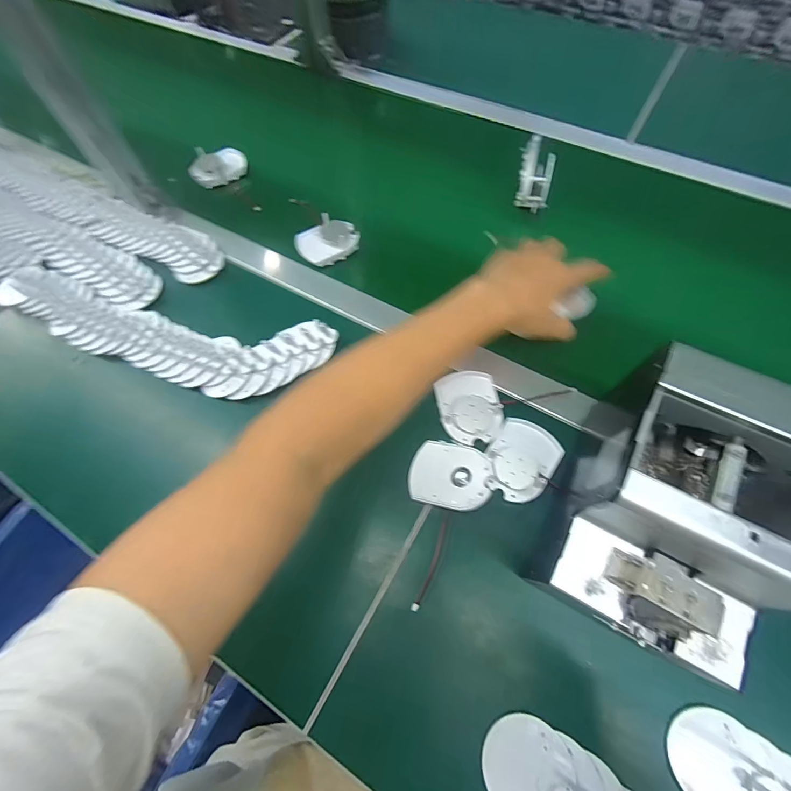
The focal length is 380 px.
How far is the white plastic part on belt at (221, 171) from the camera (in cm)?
58.0
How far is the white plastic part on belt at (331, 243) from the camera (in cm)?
50.7
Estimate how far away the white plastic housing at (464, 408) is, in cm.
39.1
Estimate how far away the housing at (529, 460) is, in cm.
36.5
